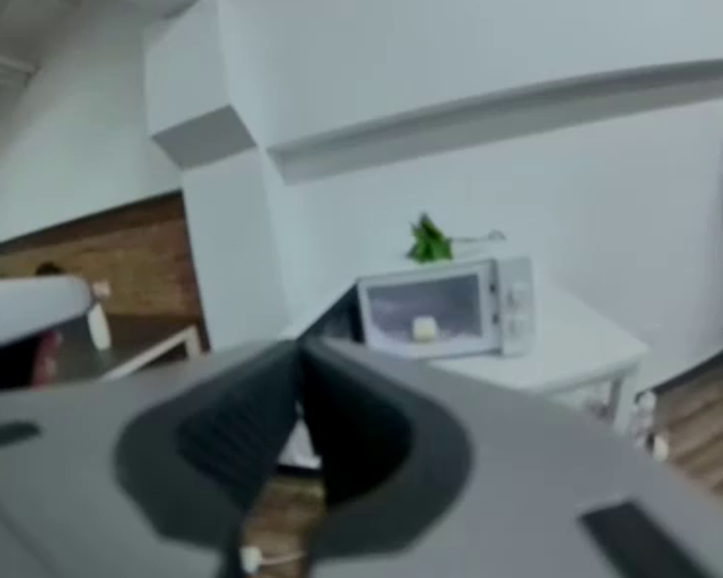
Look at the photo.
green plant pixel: x=428, y=237
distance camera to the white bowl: Not found
